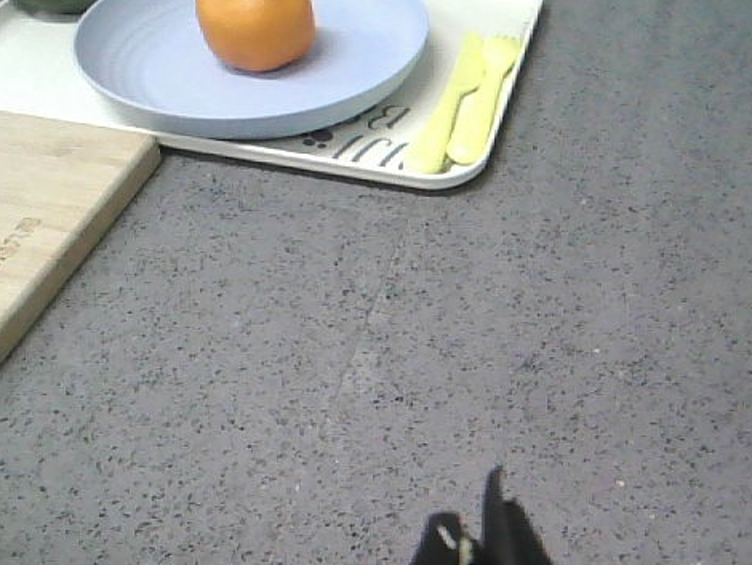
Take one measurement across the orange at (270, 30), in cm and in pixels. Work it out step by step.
Real size ≈ 6.9 cm
Edges: (202, 30), (314, 30)
Apparent size = 314 − 202 = 112 px
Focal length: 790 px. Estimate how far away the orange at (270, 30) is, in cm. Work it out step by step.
Depth = focal length × real size ÷ apparent size = 790 × 6.9 ÷ 112 = 48.7 cm
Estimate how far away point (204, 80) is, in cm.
52.6
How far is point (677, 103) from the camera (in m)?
0.522
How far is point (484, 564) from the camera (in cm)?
9.6
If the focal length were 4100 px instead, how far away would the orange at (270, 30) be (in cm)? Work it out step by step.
Depth = focal length × real size ÷ apparent size = 4100 × 6.9 ÷ 112 = 252.6 cm
